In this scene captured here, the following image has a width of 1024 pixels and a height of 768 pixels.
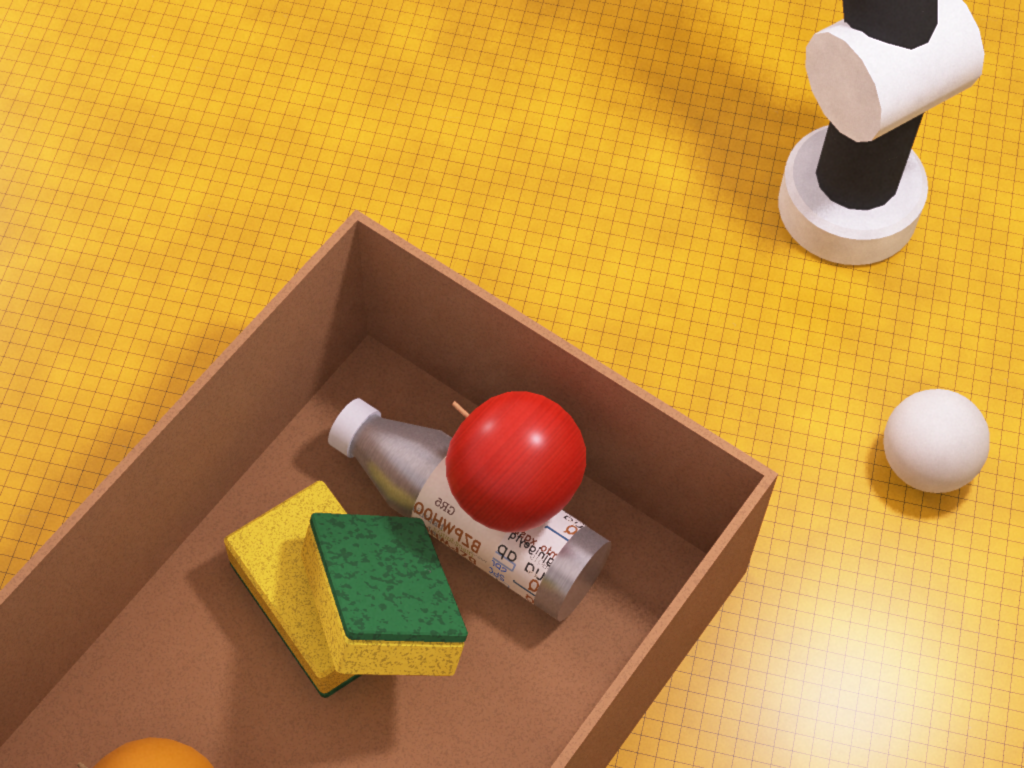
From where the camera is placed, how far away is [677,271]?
1.100 meters

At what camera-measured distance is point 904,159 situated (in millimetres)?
1052

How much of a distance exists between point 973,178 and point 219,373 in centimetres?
49.2

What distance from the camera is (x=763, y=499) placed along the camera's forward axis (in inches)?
35.69

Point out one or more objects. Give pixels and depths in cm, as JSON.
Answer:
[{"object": "ball", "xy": [936, 441], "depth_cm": 98.8}]

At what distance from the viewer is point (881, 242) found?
1082 millimetres

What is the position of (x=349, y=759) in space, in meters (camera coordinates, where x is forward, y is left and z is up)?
(0.948, 0.083, -0.192)

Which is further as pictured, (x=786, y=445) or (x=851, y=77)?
(x=786, y=445)

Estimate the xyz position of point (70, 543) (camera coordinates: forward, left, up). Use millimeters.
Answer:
(888, 211, -76)

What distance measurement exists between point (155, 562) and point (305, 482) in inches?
3.67

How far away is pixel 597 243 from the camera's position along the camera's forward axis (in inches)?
43.64

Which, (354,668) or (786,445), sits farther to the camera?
(786,445)

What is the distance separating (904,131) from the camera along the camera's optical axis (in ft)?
3.345

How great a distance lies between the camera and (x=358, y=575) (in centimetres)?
91.8

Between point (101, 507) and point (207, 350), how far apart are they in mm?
190

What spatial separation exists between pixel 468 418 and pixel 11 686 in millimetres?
262

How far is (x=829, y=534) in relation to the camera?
101.9cm

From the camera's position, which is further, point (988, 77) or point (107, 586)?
point (988, 77)
